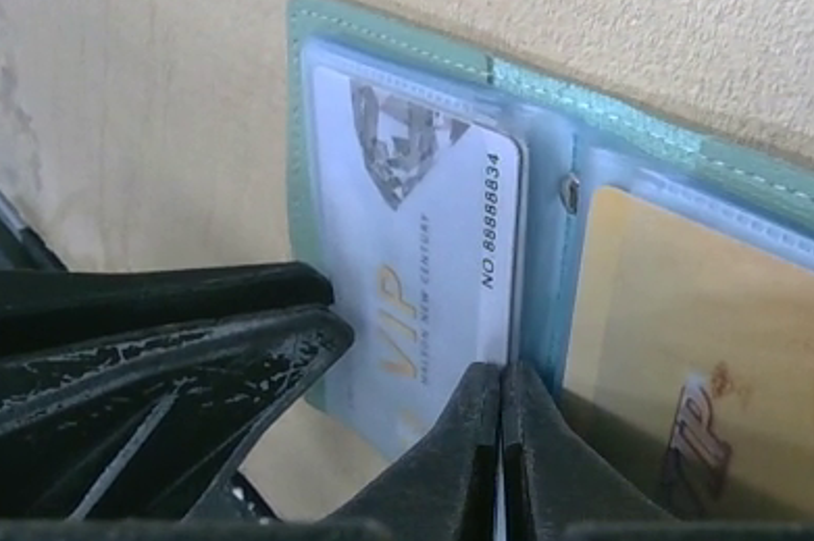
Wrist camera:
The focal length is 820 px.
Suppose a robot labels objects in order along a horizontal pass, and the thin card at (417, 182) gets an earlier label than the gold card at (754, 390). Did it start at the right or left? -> Left
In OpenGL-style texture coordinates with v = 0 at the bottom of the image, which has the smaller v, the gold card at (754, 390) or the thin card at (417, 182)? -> The gold card
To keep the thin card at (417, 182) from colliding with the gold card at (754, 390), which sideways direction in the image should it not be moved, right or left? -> Right
